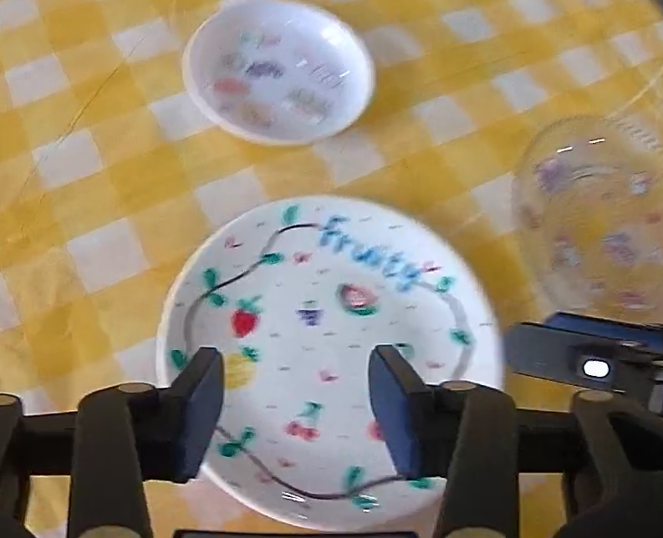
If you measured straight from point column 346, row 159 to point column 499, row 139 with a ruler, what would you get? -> 9.3 centimetres
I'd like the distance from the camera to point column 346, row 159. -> 30.9 centimetres
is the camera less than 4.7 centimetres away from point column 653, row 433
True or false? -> false
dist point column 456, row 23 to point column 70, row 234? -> 26.3 centimetres
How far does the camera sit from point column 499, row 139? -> 33.7 centimetres
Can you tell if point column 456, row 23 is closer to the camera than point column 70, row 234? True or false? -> false
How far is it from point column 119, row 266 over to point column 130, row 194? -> 3.6 centimetres
